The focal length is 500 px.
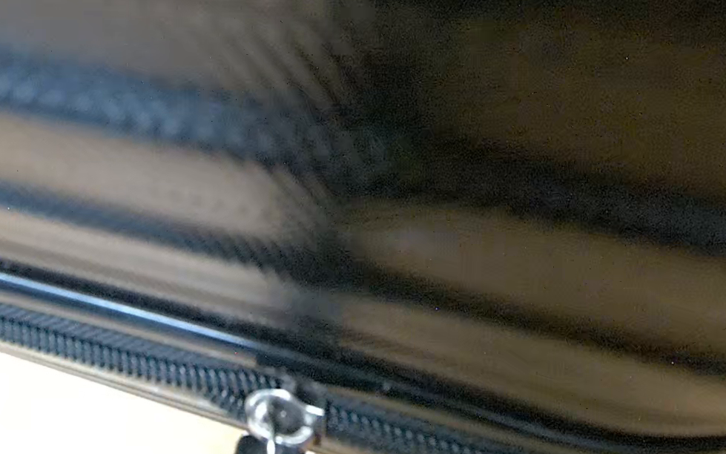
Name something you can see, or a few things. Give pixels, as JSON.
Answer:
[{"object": "fine-toothed zipper track", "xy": [72, 343]}]

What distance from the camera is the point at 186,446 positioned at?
171 millimetres

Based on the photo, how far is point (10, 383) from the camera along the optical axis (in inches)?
6.54

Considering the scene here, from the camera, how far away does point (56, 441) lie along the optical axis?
16.3cm

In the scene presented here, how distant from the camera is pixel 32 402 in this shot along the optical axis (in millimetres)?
166
